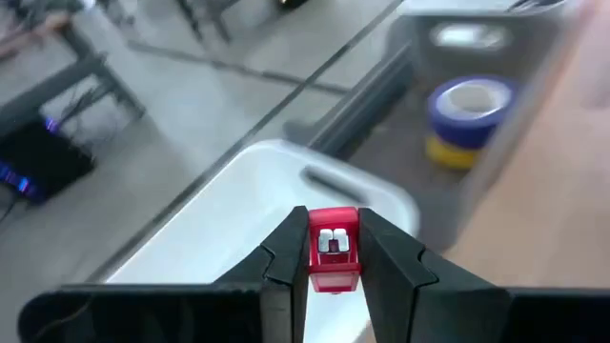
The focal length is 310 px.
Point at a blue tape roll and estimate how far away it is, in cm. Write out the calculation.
Position in the image: (471, 103)
Endpoints: (443, 140), (490, 76)
Span in the image = sqrt((490 - 443)^2 + (140 - 76)^2) = 79 px
True span ≈ 6.4 cm
Depth = focal length * true span / span in the image = 310 * 6.4 / 79 = 25.1 cm
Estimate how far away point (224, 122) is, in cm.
225.1
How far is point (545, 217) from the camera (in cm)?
22.0
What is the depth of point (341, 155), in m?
0.316
